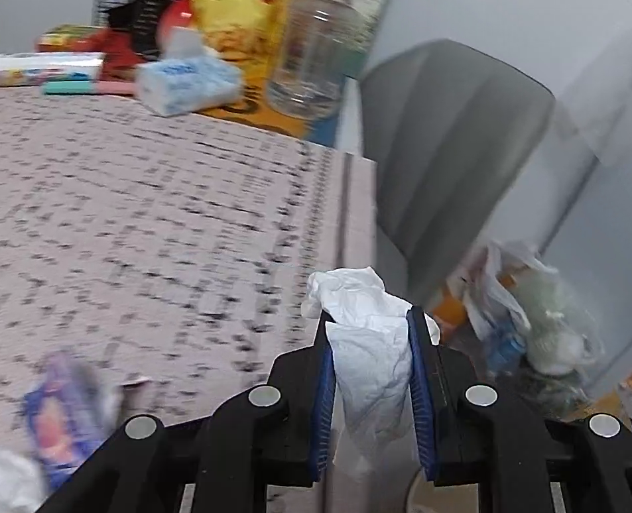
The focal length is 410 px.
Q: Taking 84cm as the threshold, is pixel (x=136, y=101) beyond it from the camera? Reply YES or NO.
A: NO
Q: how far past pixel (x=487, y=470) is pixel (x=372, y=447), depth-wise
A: I'd say 6.0cm.
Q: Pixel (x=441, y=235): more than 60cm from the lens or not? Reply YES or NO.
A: YES
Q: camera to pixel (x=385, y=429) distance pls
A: I'd say 11.7cm.
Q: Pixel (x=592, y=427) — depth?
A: Depth: 6.0cm.
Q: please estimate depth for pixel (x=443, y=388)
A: About 8.4cm from the camera.
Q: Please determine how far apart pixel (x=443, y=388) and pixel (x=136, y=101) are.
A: I get 56.7cm.
